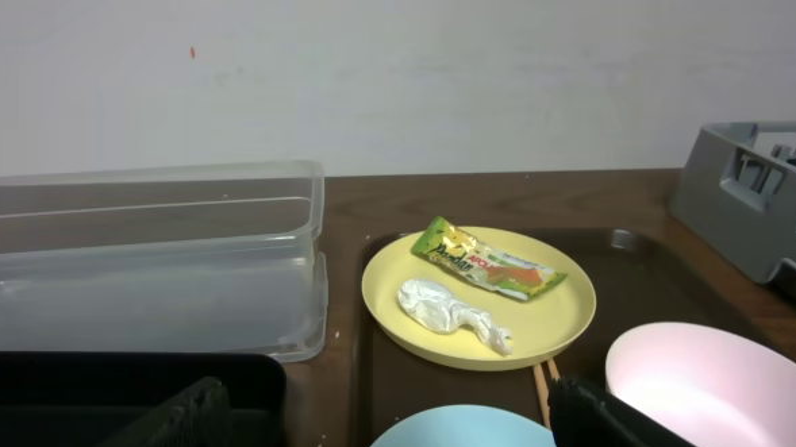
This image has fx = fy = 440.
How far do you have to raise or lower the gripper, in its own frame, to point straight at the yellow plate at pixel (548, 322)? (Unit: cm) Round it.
The up/down offset of the yellow plate at pixel (548, 322) from the tool axis, in the gripper frame, is 13 cm down.
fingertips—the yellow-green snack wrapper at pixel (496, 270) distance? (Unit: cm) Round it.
31 cm from the fingertips.
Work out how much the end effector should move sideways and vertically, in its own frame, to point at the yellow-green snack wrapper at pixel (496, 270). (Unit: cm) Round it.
Move 10 cm to the right and 12 cm down.
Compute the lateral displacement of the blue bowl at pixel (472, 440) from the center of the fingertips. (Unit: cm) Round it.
Looks like 5 cm to the right.
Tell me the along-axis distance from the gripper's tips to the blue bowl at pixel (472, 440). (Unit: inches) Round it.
Something like 4 in.
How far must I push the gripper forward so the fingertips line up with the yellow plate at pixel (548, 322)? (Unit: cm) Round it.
The yellow plate at pixel (548, 322): 21 cm.
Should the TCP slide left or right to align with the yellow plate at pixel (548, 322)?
Right for the yellow plate at pixel (548, 322).
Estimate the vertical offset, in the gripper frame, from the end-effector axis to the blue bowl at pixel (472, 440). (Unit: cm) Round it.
The up/down move of the end effector in its own frame that lines it up with the blue bowl at pixel (472, 440) is 14 cm down.
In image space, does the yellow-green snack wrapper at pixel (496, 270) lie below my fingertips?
No.
